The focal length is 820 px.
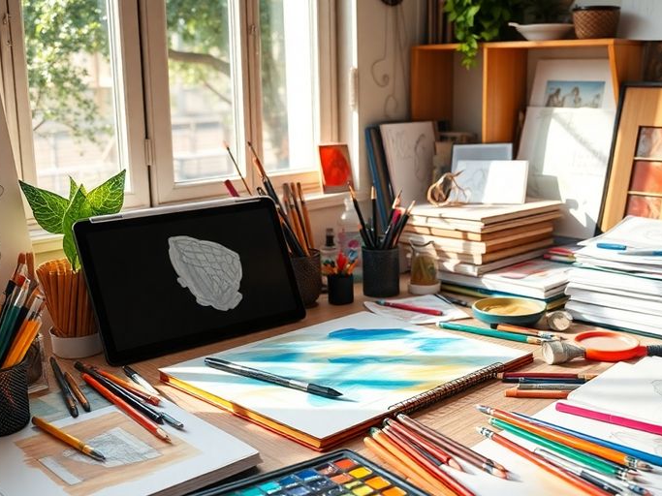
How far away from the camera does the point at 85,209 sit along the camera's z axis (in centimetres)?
159

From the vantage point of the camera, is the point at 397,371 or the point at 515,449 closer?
the point at 515,449

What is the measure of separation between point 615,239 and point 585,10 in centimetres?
63

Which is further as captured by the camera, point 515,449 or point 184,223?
point 184,223

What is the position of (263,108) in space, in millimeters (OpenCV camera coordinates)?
(-180, -372, 2200)

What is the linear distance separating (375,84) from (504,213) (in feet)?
1.96

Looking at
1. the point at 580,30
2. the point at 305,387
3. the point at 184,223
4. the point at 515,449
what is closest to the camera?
the point at 515,449

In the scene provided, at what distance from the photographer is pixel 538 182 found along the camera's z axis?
88.3 inches

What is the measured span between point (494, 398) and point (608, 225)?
962 mm

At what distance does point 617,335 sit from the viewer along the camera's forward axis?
157 centimetres

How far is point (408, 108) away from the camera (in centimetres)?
245

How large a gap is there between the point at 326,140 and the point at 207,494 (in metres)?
1.45

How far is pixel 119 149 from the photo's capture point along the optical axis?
190cm

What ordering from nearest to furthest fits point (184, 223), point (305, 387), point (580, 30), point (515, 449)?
1. point (515, 449)
2. point (305, 387)
3. point (184, 223)
4. point (580, 30)

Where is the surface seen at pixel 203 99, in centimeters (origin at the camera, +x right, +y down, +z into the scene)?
(-39, -45, 252)

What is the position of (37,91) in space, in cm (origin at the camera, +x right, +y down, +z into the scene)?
(-62, -33, 179)

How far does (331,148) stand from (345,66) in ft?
0.80

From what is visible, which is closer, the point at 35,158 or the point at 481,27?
the point at 35,158

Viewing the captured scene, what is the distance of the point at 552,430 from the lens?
1.11 metres

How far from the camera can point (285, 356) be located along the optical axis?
1485mm

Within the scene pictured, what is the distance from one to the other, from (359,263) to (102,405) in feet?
3.17

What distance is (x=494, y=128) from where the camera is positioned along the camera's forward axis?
7.46 ft

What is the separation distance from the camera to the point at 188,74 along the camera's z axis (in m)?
2.31
